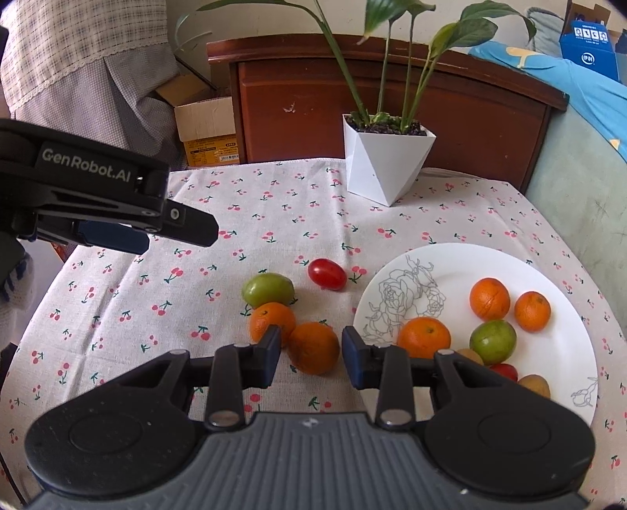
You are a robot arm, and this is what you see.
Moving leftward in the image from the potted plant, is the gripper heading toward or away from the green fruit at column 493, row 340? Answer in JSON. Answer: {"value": "away from"}
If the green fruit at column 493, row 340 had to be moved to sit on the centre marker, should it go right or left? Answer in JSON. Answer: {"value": "left"}
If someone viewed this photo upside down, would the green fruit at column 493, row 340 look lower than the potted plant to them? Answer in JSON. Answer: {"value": "no"}
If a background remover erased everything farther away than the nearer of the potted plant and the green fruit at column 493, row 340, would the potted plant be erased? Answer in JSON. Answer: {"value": "yes"}
